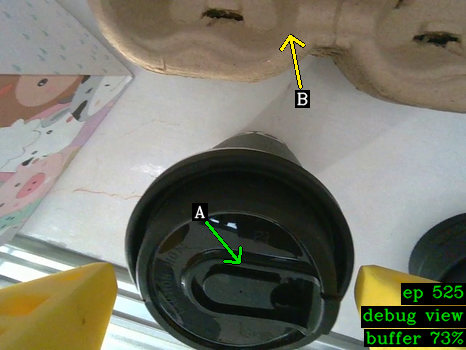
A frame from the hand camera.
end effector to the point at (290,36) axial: 0.063 m
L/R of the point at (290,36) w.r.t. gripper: right
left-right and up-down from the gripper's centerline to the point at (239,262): right 0.001 m, then up 0.003 m
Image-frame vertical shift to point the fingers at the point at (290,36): up
